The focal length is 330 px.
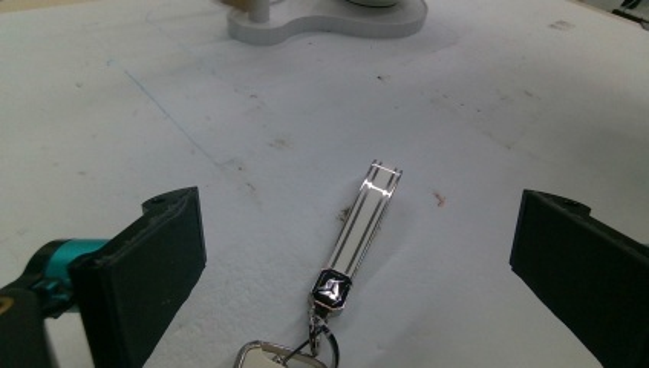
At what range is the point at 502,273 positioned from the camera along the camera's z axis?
178mm

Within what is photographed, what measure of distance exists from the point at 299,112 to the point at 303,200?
3.28 inches

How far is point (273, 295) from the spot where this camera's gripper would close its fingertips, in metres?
0.068

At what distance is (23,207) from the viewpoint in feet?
0.543

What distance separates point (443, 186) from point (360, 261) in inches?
3.40

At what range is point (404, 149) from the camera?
0.773ft

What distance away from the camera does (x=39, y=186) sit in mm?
175

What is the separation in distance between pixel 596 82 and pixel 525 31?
124 mm

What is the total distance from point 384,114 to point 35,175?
0.741ft

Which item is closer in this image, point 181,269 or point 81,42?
point 181,269

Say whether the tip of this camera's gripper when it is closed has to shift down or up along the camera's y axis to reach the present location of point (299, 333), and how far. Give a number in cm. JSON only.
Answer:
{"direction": "down", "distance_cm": 5.7}

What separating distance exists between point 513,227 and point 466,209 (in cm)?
2.9

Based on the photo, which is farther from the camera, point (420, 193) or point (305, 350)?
point (420, 193)

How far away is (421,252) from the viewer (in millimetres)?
180

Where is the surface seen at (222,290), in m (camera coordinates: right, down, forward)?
(-0.047, 0.049, 0.152)

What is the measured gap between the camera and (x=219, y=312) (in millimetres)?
145

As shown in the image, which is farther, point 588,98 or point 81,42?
point 588,98

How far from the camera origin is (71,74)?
0.242m

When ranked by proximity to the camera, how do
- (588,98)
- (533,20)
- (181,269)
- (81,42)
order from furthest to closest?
(533,20), (588,98), (81,42), (181,269)

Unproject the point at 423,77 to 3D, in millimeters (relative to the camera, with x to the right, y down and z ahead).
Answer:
(92, -100, 310)

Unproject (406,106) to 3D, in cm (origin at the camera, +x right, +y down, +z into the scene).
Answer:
(6.7, -6.4, 27.3)

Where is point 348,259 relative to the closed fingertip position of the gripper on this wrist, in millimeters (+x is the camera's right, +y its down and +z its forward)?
(2, 30, 49)

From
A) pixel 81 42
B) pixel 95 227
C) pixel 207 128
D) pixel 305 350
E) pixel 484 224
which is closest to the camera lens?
pixel 305 350

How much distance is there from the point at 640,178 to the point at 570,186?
0.227ft

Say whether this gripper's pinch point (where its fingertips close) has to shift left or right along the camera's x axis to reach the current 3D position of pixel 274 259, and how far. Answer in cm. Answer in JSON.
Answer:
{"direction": "left", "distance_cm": 3.5}

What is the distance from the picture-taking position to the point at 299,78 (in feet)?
0.915

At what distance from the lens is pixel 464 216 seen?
0.201m
